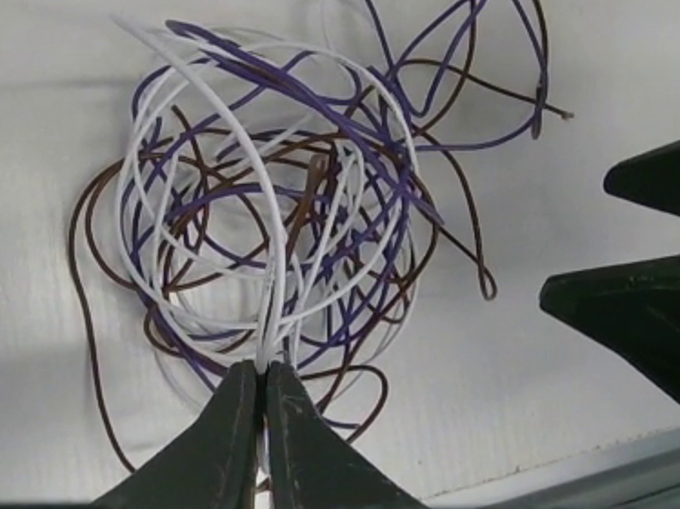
(1) camera to the spot at pixel (506, 124) distance pls
Report lengths in inches. Roughly is fine. Answer in JSON.
Solution: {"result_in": 12}
(2) Is the spot at pixel (144, 400) or the spot at pixel (346, 6) the nearer one? Answer in JSON.
Solution: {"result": "spot at pixel (144, 400)"}
(3) Depth-wise, how much farther is the spot at pixel (406, 299) than the spot at pixel (317, 304) (inches)? Roughly is fine. Answer in JSON.
Solution: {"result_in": 2}
(4) How far is the spot at pixel (102, 69) from where the picture was taken (inches)? Roughly is fine. Answer in JSON.
Solution: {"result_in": 9}
(5) From the camera, how far is the spot at pixel (68, 211) (inches)? Roughly is fine. Answer in JSON.
Solution: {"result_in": 9}
